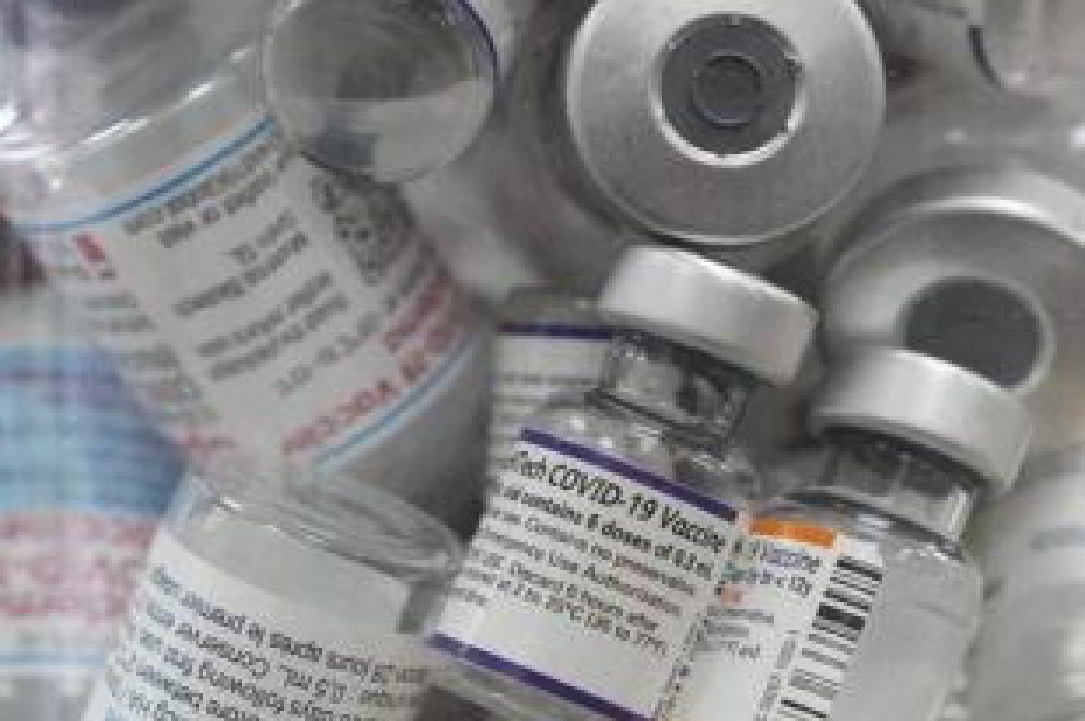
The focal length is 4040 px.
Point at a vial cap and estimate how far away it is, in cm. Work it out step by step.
Position in the image: (722, 92)
Endpoints: (565, 113), (880, 75)
Span in the image = sqrt((880 - 565)^2 + (113 - 75)^2) = 317 px
Actual span ≈ 2.1 cm
Distance from the camera = focal length * actual span / span in the image = 4040 * 2.1 / 317 = 26.8 cm
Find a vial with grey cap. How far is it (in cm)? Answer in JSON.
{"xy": [621, 509], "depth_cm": 26.3}
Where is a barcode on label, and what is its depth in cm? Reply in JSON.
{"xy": [824, 659], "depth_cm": 26.4}
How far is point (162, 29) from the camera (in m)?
0.293
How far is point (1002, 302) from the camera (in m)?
0.280
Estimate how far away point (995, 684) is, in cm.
29.3
